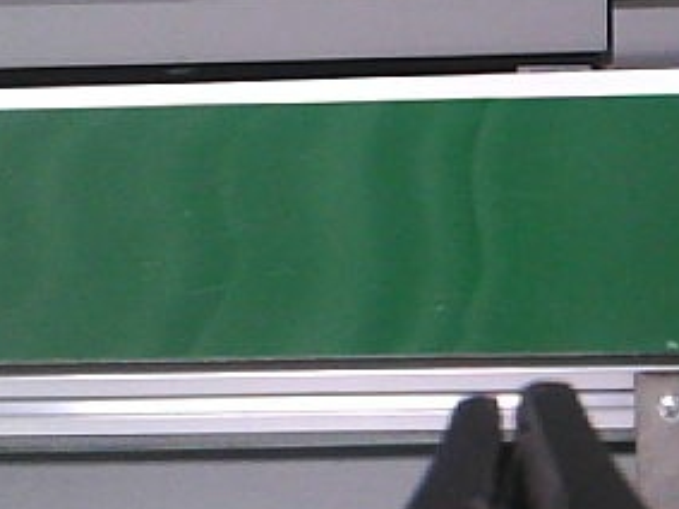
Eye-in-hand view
**Question:** Please tell me the depth of the surface at [87, 301] as seen from the camera. Reply in plain English.
**Answer:** The distance between the lens and the surface at [87, 301] is 34.2cm.

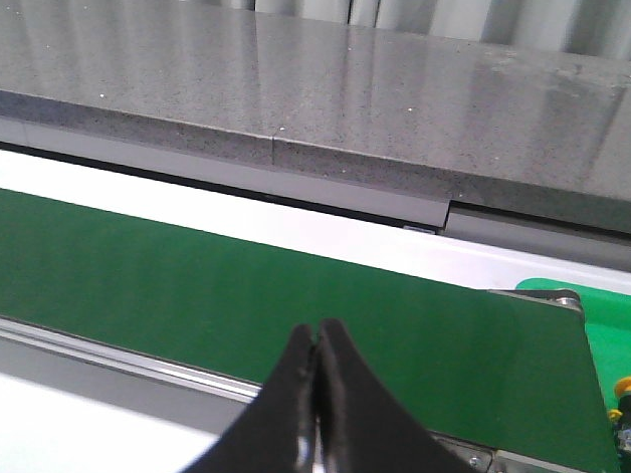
**Question:** Please tell me the depth of the surface at [530, 206] as seen from the camera. Reply in plain English.
**Answer:** The distance between the lens and the surface at [530, 206] is 55.7cm.

